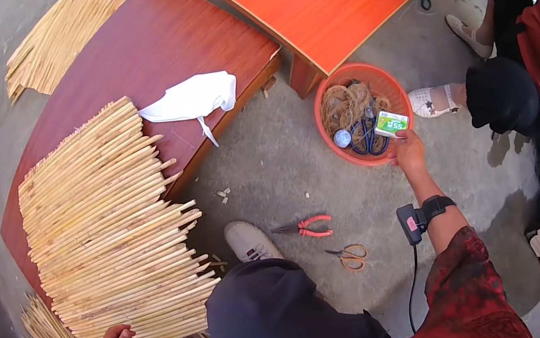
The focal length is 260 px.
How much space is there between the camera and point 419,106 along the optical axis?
0.669 m

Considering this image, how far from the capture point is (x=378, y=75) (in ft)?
2.066

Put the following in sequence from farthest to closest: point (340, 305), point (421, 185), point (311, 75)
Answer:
point (340, 305)
point (311, 75)
point (421, 185)

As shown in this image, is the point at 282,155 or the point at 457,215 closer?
the point at 457,215

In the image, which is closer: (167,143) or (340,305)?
(167,143)

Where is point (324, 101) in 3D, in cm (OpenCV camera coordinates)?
(13.9, -17.3, 63.4)

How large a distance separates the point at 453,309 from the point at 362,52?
732 mm

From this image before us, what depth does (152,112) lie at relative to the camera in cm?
46.9

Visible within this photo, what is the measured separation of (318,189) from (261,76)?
0.333 meters

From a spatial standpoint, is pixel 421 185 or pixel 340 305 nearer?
pixel 421 185

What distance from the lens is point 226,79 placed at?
44.7 centimetres

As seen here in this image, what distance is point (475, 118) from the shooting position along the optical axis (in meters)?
0.444

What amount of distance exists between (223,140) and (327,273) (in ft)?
1.513

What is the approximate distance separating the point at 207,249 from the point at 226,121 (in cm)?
34.2

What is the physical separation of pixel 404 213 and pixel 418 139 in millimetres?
161

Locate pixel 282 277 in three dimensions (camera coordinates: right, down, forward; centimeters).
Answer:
(1.3, 13.3, 29.3)

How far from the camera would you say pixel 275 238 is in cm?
66.0

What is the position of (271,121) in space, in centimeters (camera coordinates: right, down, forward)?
(0.4, -12.7, 68.5)

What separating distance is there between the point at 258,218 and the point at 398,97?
19.95 inches

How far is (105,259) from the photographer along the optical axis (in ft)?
1.429

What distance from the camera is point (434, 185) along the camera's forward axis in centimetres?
38.6

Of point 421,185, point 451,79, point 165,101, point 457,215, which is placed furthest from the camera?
point 451,79

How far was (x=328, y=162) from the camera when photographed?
2.247 ft
